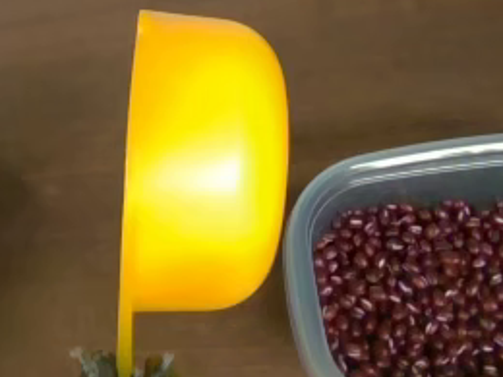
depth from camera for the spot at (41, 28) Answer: 426 mm
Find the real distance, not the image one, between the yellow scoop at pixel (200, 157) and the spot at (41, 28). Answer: 378 mm
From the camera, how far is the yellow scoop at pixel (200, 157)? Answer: 93 mm
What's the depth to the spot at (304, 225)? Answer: 269 mm
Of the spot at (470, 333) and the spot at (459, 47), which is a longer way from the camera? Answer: the spot at (459, 47)
